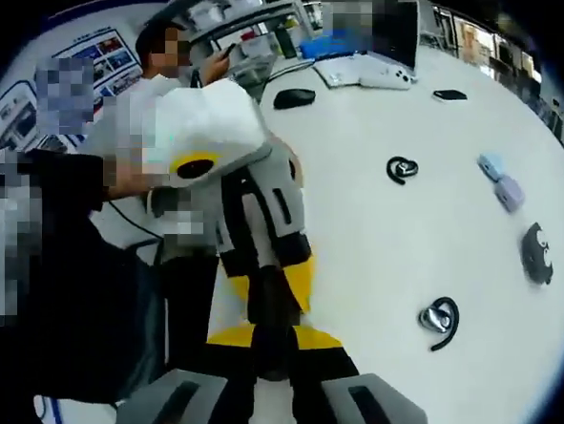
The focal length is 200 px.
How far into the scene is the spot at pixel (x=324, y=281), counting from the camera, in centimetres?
17.5
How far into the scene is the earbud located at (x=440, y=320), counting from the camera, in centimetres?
11.0
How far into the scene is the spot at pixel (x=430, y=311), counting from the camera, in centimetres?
11.7
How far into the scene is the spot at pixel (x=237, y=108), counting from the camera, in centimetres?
9.7
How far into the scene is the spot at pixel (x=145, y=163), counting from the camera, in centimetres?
8.8
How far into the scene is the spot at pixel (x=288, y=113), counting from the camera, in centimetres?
39.7
